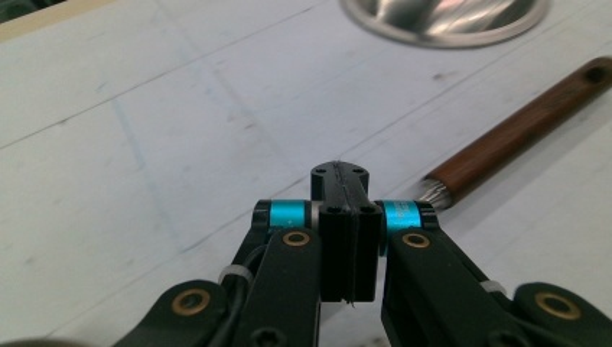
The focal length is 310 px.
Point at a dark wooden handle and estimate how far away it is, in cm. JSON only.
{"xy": [475, 164], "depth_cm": 14.0}
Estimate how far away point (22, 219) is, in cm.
15.5
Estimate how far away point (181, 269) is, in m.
0.134
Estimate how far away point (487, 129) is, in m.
0.161
